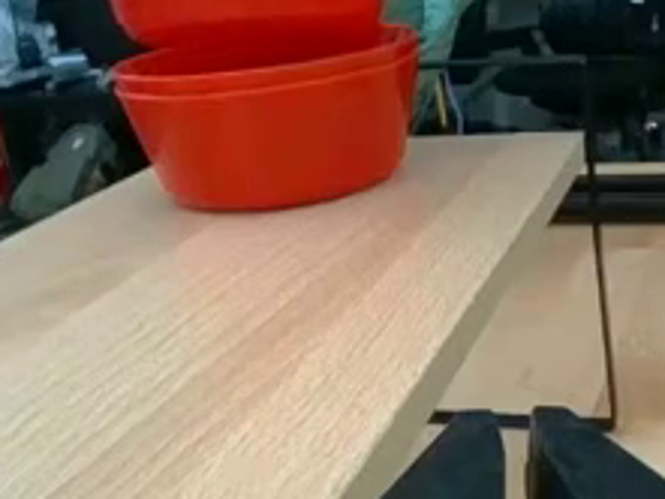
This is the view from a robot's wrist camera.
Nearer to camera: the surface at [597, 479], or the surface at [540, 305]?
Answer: The surface at [597, 479]
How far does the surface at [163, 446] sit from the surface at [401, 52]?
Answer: 206 mm
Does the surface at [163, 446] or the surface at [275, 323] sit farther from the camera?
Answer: The surface at [275, 323]
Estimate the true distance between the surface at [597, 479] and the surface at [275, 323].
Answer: 193 mm
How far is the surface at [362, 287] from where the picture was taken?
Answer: 285 mm
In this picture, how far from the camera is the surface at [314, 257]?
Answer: 319 mm
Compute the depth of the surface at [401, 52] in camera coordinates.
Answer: 373 mm
